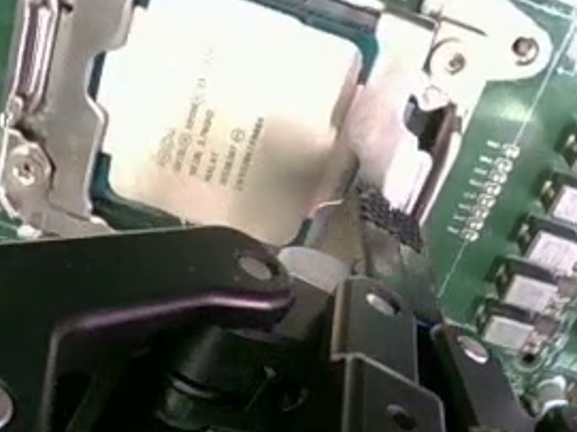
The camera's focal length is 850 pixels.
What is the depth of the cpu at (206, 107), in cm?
15.6
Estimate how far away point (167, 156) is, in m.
0.158
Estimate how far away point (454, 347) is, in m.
0.125
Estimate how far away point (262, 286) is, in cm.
11.2
